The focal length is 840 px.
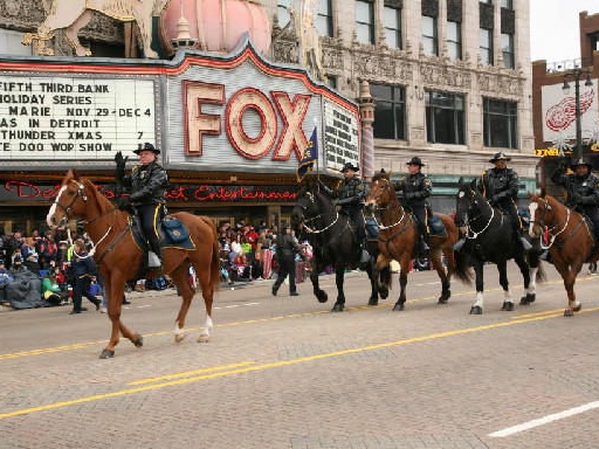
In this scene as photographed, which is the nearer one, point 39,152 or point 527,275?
point 527,275

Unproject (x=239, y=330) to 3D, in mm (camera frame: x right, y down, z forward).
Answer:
(-1022, 1796, 14198)

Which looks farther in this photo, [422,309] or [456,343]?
[422,309]

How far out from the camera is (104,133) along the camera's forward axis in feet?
91.9

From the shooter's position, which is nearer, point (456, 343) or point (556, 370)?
point (556, 370)

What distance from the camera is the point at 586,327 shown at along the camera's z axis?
13166mm

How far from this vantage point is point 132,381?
31.2 ft

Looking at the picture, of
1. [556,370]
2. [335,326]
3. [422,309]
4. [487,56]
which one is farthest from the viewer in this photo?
[487,56]

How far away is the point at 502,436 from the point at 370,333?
19.8 feet

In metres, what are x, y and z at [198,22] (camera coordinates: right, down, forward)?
(-3.88, -7.73, 32.04)

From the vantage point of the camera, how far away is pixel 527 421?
7.39 m

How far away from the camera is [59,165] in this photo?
27.5 metres

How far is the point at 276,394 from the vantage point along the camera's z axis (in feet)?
28.5

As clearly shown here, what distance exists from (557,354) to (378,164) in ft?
111

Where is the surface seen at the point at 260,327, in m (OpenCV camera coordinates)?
(-0.67, 1.78, 14.38)

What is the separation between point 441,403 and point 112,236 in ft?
18.9

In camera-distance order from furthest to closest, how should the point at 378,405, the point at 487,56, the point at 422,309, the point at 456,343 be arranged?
the point at 487,56, the point at 422,309, the point at 456,343, the point at 378,405

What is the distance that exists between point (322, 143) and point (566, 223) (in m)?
19.5

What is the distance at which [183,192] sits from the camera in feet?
112

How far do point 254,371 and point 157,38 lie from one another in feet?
80.9

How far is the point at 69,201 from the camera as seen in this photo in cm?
1156

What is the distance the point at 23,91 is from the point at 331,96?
13.2 m

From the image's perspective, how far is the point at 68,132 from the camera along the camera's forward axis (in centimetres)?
2757
